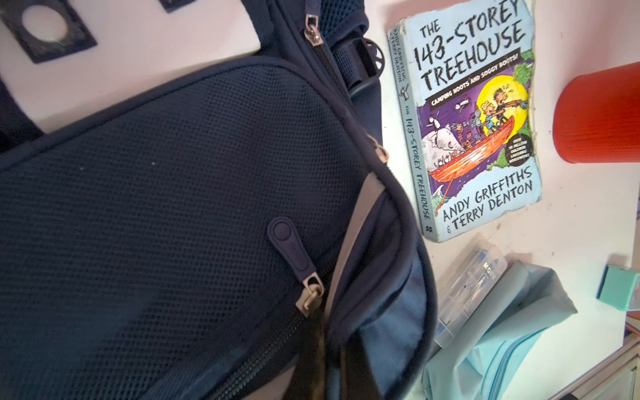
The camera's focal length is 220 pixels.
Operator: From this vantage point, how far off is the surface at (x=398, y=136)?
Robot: approximately 222 mm
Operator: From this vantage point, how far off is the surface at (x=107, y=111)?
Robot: approximately 118 mm
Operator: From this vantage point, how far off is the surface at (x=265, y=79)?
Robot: approximately 132 mm
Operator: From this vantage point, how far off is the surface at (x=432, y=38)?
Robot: approximately 195 mm
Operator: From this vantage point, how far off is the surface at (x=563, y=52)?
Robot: approximately 274 mm
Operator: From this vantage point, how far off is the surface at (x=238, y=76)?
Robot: approximately 128 mm
